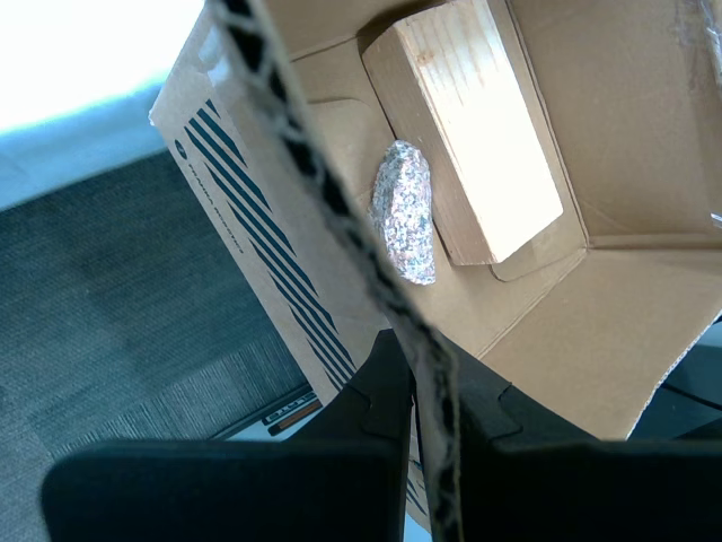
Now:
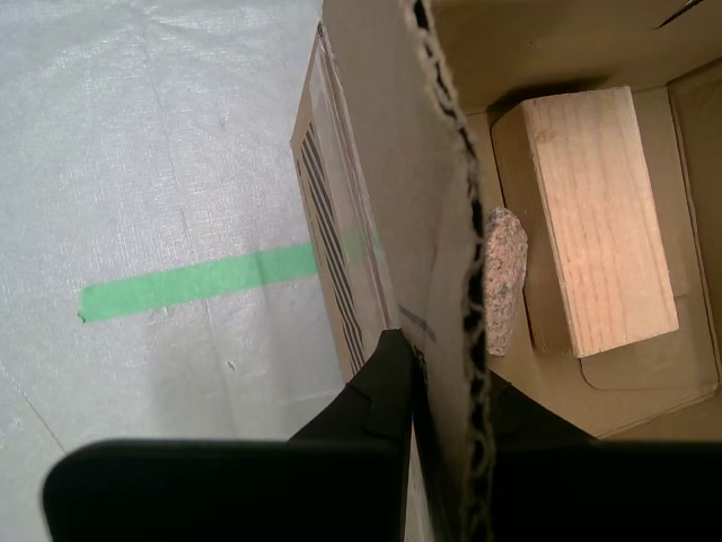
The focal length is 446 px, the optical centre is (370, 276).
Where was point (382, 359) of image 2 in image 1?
on the gripper
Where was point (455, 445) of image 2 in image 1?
on the gripper
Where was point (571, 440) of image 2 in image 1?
on the gripper
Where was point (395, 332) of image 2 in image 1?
on the gripper
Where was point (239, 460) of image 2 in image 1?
on the gripper
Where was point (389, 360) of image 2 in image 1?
on the gripper
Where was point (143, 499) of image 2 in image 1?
on the gripper
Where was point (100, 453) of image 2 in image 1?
on the gripper
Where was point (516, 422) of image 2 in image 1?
on the gripper
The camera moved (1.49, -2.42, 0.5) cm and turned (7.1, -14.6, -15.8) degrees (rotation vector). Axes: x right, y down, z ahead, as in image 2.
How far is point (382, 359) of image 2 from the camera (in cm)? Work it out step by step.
In image 1: it moves with the camera, so can't triangulate
Estimated depth ≈ 8.4 cm
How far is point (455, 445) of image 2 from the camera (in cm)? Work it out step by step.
In image 1: it moves with the camera, so can't triangulate
Estimated depth ≈ 7.1 cm
